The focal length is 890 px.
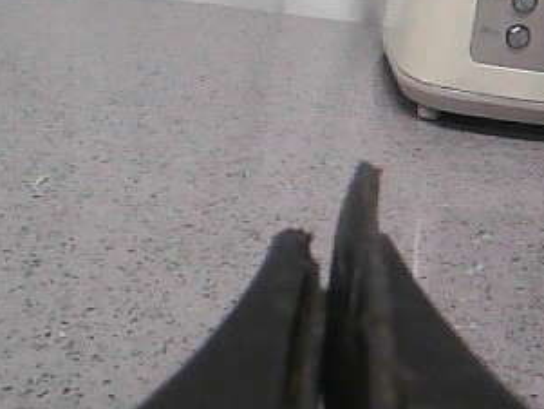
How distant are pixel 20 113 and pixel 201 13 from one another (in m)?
0.273

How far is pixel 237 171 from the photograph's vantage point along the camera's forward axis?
432 millimetres

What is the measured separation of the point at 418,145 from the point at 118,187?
172 millimetres

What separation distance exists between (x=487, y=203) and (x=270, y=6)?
38.7 centimetres

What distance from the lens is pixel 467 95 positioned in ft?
1.639

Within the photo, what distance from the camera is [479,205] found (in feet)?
1.383

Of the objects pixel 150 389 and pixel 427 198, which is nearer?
pixel 150 389

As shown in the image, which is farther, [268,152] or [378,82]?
[378,82]

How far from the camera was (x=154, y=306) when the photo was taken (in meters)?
0.320

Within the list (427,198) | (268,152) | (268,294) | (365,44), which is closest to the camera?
(268,294)

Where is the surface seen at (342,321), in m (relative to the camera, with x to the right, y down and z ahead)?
(0.008, 0.013, 0.103)

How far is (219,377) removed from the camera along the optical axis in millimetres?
79

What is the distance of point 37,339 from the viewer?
298 mm

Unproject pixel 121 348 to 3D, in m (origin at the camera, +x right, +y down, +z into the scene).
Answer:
(-0.047, 0.045, 0.297)

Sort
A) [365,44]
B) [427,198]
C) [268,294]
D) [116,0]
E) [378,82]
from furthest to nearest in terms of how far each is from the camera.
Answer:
[116,0]
[365,44]
[378,82]
[427,198]
[268,294]

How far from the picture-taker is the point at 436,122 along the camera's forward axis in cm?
52.5

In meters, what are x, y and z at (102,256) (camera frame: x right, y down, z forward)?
(-0.064, 0.019, 0.348)

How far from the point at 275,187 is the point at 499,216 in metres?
0.105

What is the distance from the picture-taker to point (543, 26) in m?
0.479

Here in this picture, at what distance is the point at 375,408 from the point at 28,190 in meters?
0.338

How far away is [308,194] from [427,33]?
0.146 m

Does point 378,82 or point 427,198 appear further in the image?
point 378,82

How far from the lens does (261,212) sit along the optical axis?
394mm
